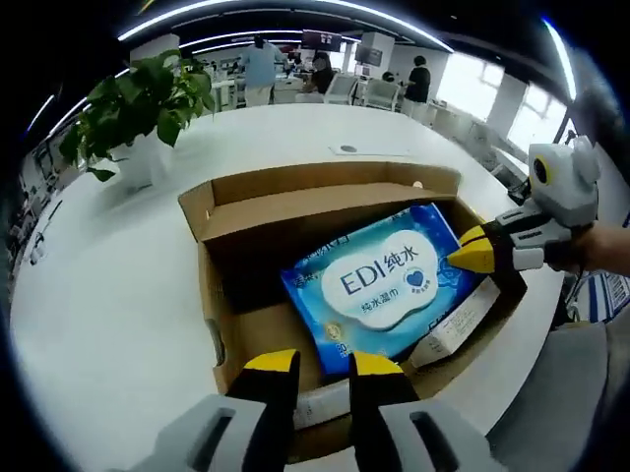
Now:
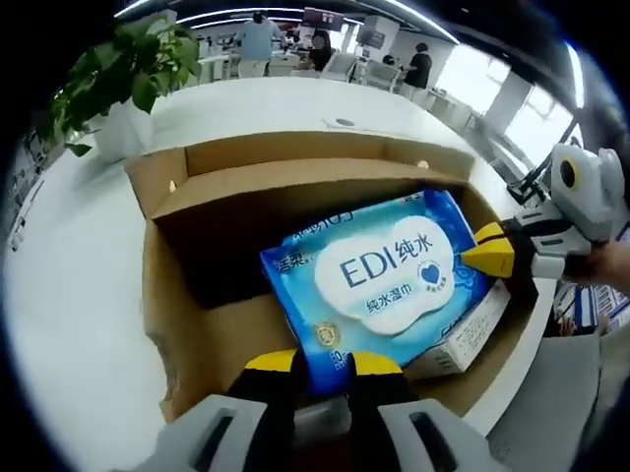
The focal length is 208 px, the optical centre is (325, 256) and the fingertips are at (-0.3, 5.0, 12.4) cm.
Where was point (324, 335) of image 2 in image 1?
[332, 332]
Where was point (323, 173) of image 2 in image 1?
[330, 202]
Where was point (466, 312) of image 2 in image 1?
[452, 307]
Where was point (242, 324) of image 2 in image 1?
[268, 325]
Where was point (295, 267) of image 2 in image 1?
[307, 283]
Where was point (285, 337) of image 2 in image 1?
[302, 333]
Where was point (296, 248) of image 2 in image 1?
[307, 268]
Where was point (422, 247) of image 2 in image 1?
[408, 257]
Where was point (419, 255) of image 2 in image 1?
[405, 264]
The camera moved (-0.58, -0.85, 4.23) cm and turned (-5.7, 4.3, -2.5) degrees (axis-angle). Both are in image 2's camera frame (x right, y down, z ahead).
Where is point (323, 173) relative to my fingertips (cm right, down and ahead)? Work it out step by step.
In image 1: (330, 202)
Lens distortion: small
With the camera's turn undone = (330, 202) rotated by (5.7, -4.3, 2.5) degrees = (317, 179)
Disparity in x = 317 − 323 = -6 px, too small to triangulate
Depth ≈ 14.3 cm
Right of the camera ≈ -0.1 cm
Down from the camera ≈ -6.1 cm
Offset = (right, down, depth) − fingertips = (-0.1, -6.1, 14.3) − (-0.3, 5.0, 12.4) = (0.2, -11.1, 1.9) cm
If I closed now, would that point be between the fingertips? no
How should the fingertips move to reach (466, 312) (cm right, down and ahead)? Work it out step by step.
In image 1: (452, 307)
Lens distortion: too large to triangulate
Depth ≈ 13.0 cm
Right of the camera ≈ 10.9 cm
Down from the camera ≈ 4.3 cm
Offset = (right, down, depth) − fingertips = (10.9, 4.3, 13.0) − (-0.3, 5.0, 12.4) = (11.2, -0.7, 0.6) cm
If I closed now, would that point be between the fingertips? no
